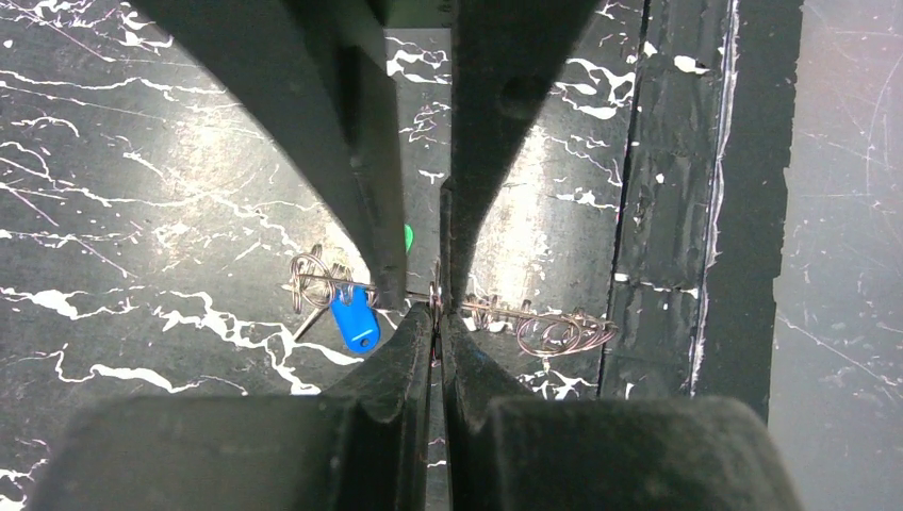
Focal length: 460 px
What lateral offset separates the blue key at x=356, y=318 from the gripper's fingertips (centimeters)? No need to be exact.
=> Left: 5 centimeters
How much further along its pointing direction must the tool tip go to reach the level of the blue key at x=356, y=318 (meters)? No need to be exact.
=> 0.08 meters
